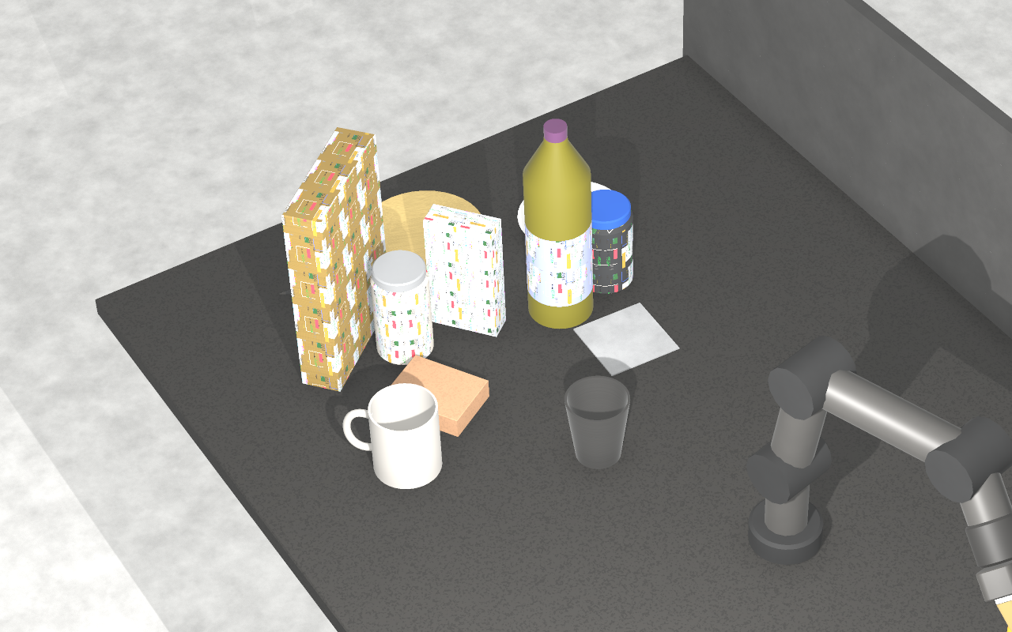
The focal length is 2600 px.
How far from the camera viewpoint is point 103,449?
430.7 centimetres

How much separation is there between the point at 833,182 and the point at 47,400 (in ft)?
4.833

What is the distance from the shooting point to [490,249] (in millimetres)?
3363

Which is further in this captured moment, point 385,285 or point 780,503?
point 385,285

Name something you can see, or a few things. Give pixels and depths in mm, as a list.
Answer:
- box (334,256): 3275 mm
- mug (402,435): 3203 mm

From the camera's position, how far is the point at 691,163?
12.211ft

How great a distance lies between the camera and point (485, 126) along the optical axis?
16.089ft

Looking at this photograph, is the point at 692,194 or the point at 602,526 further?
the point at 692,194

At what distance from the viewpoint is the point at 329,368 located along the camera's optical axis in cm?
337.8

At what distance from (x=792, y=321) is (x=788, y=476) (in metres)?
0.461

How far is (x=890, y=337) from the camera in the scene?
344.0 cm

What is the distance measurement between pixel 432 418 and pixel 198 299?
1.598 ft

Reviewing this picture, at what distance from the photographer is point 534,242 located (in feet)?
11.125

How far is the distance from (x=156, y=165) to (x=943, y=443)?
7.552 ft

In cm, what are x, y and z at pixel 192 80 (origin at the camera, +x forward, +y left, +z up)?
(504.0, 60.8, 45.6)

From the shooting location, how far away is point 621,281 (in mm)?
3509

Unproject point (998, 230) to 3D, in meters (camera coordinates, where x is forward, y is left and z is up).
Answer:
(3.356, -0.636, 0.111)

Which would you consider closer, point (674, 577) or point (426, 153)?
point (674, 577)
